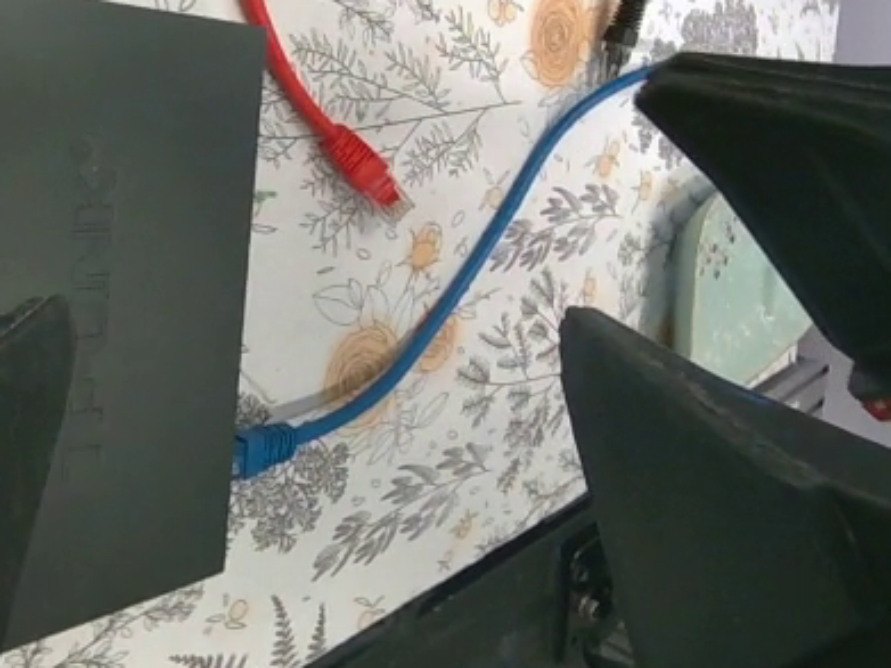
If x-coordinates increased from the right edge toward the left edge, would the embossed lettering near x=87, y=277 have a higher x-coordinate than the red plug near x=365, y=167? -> yes
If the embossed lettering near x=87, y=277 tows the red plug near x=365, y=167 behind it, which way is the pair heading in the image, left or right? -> left
